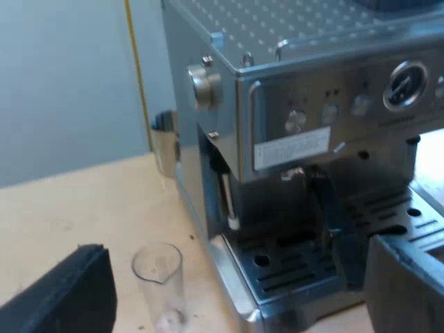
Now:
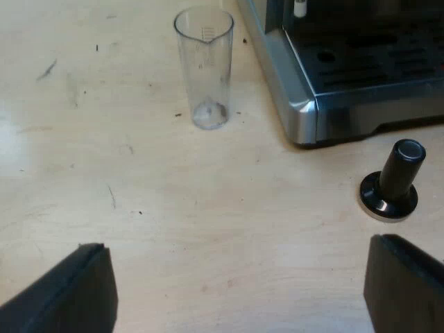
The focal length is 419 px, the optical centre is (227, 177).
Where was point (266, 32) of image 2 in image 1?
[210, 238]
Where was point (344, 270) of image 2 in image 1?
out of view
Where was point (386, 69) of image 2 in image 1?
[312, 267]
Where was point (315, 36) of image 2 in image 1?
[250, 240]
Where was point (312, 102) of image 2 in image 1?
[257, 310]
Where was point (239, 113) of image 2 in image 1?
[196, 316]
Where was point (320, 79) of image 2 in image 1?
[260, 285]
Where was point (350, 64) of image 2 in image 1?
[283, 266]
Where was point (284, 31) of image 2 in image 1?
[225, 238]
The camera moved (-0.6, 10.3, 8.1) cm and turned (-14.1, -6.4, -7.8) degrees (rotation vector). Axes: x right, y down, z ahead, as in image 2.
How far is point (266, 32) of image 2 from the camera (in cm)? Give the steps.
Match in image 1: (210, 238)
Lens distortion: small
Without the rotation = (210, 238) rotated by (14.1, 6.4, 7.8) degrees = (256, 135)
Shift in y = 135 - 32 = 103 px
Pixels from centre = 135 - 177 = -42 px
Depth = (focal length × move down - pixels from centre × move ahead) / shift = (419 × 10.3 - (-42) × 8.1) / 103 = (4315.7 - (-340.2)) / 103 = 4655.9 / 103 = 45.2 cm
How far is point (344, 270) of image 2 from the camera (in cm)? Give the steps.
Match in image 1: out of view, so can't triangulate
Depth ≈ 34.0 cm
